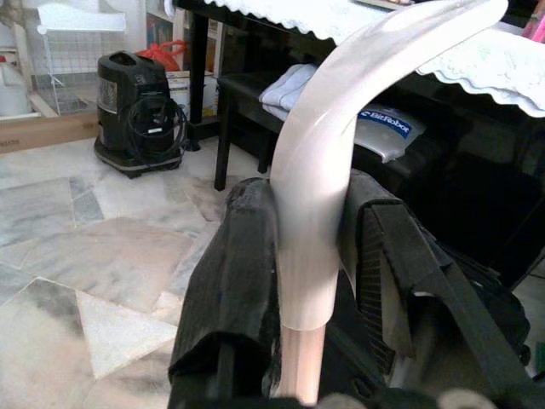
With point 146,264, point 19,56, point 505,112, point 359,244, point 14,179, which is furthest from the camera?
point 19,56

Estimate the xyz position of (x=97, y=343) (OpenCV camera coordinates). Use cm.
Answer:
(-42.1, 34.8, 80.5)

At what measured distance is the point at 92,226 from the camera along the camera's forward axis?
108.6cm

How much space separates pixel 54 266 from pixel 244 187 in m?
1.065

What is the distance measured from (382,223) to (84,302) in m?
0.994

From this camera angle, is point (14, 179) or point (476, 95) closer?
point (476, 95)

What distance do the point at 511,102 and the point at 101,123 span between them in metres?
1.292

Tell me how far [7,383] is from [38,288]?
0.781 feet

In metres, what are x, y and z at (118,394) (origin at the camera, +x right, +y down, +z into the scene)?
(-0.336, 0.427, 0.730)

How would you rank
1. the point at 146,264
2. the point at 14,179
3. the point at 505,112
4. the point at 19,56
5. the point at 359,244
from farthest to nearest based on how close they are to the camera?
the point at 19,56 > the point at 14,179 > the point at 146,264 > the point at 505,112 > the point at 359,244

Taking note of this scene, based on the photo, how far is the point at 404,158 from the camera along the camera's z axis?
2.794 ft

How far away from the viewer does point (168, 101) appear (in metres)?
1.256

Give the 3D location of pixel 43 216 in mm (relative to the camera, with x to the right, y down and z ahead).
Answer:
(-738, 61, 1080)

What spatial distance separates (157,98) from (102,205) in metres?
0.427

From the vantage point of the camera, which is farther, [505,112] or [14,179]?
[14,179]

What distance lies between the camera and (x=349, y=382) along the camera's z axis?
646mm

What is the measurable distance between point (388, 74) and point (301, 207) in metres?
0.035

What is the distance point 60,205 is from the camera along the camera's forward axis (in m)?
1.131

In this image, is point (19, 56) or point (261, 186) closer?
point (261, 186)

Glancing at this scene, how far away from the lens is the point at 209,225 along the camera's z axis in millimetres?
1192

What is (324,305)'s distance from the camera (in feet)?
0.355

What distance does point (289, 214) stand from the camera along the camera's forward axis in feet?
0.280

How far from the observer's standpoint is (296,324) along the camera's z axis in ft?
0.356
